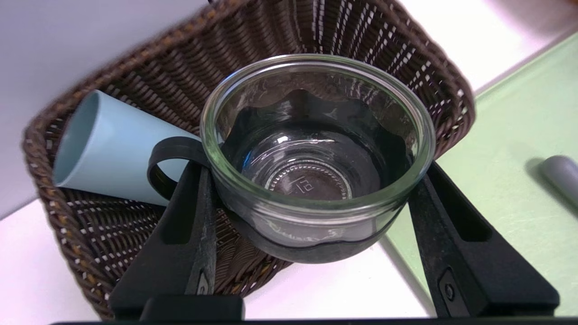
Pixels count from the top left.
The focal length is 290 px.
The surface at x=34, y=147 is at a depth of 0.218 m.
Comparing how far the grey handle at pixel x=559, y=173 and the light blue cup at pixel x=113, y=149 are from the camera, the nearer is the light blue cup.
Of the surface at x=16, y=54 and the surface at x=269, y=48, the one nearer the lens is the surface at x=16, y=54.
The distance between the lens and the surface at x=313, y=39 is 0.306 m.
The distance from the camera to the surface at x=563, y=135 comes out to 0.280 m.
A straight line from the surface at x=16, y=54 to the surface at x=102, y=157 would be 0.088 m long.
